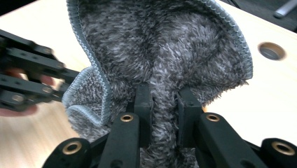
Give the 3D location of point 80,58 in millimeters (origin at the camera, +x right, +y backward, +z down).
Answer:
(-140, -314, -53)

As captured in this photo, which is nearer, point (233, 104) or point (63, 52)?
point (233, 104)

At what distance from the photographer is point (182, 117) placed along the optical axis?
77 mm

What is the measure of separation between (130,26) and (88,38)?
0.026 m

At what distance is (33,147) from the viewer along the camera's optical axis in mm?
225

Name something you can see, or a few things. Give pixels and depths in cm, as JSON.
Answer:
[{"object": "grey cloth", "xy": [164, 45], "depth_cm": 9.1}]

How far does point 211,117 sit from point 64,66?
16.5cm

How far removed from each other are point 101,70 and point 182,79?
4.8 centimetres

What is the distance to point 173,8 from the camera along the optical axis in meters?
0.087

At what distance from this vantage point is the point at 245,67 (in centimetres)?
8.5

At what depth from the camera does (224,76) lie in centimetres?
9.0

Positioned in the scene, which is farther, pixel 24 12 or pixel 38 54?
pixel 24 12

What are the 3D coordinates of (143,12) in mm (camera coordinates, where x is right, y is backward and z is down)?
(-3, -89, -42)

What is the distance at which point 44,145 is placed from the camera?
0.744 ft

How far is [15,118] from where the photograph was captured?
0.250 metres

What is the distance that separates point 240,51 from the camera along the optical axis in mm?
83

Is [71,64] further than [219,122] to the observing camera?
Yes

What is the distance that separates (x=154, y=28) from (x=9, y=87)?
0.147m
